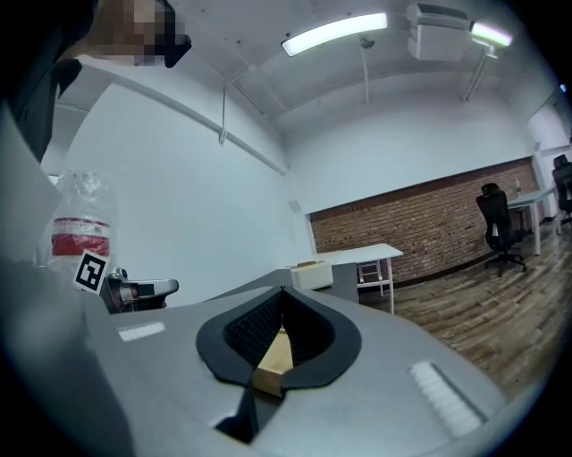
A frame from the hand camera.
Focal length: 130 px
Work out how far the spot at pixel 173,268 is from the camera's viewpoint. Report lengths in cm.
Approx. 56.6 centimetres.

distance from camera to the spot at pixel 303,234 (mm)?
Approx. 2032 millimetres.

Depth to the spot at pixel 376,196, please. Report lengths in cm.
Approx. 173.0 centimetres.

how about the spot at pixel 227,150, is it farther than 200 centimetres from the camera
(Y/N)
N.

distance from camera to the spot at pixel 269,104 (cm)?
Approx. 172.7 centimetres.

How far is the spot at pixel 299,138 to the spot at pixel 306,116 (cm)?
Approx. 41.9 centimetres.

